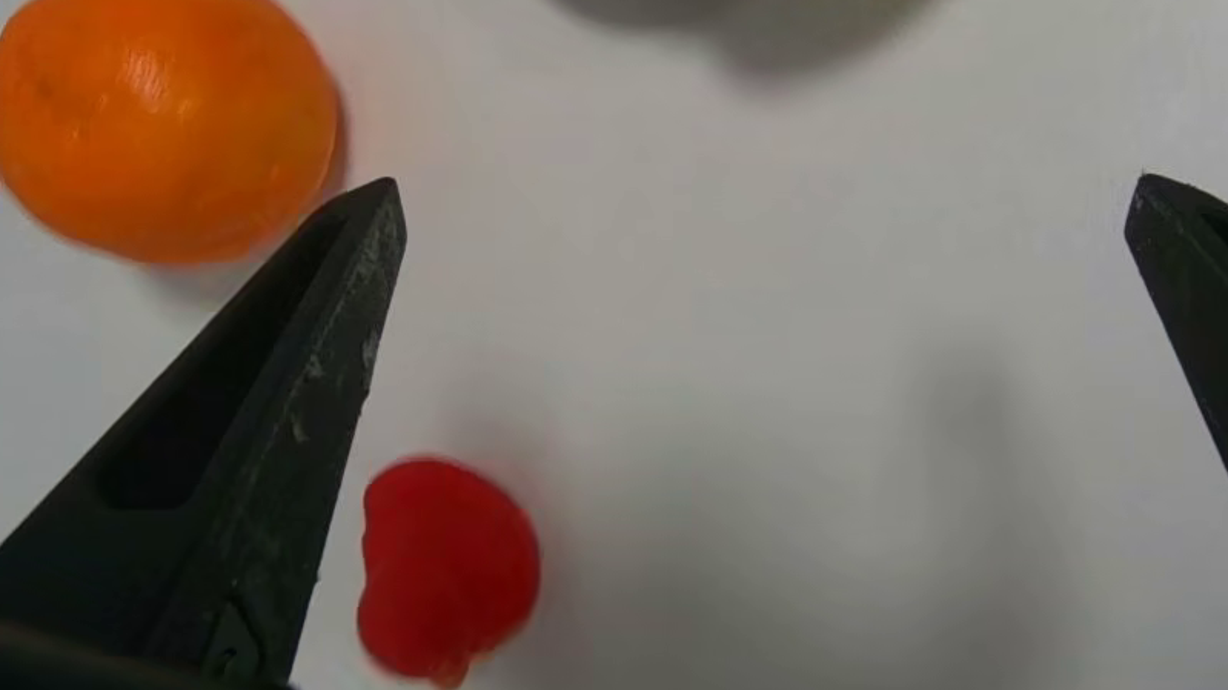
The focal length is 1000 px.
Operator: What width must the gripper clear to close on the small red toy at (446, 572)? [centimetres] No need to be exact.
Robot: My estimate is 4 centimetres.
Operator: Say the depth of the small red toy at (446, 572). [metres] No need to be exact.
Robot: It's about 0.23 metres away.
